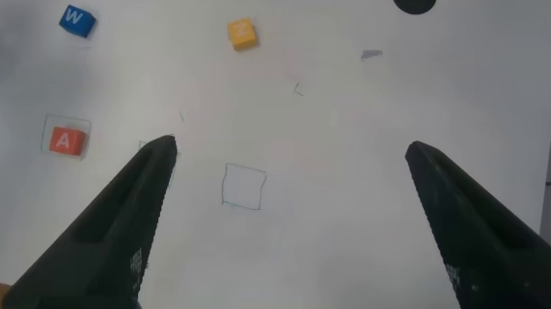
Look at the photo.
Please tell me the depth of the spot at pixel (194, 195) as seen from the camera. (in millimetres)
374 millimetres

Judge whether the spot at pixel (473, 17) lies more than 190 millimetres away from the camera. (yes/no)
yes

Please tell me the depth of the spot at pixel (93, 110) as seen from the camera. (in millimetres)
383 millimetres

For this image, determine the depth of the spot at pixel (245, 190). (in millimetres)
377 millimetres

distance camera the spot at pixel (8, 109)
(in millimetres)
380 millimetres

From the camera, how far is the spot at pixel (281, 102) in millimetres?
394 millimetres

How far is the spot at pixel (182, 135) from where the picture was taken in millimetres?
383 millimetres

